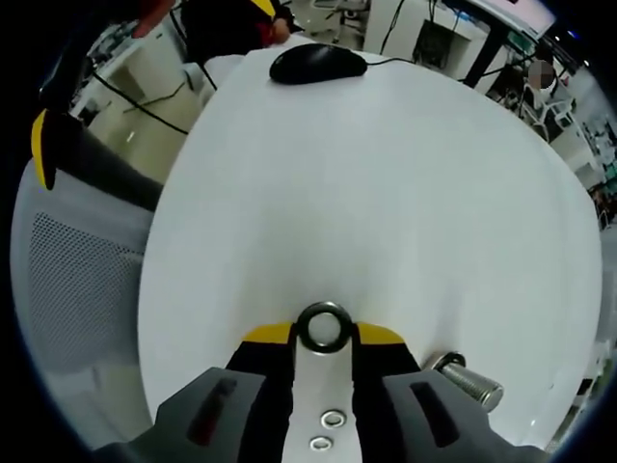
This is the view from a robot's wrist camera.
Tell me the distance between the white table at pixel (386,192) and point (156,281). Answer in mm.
196
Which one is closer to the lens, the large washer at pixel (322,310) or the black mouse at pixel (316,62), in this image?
large washer
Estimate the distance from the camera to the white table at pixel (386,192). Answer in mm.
142
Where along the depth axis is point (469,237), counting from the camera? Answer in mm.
133
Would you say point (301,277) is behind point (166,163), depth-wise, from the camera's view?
Nope
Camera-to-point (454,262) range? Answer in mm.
129
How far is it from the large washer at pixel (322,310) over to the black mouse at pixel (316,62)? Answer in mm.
223
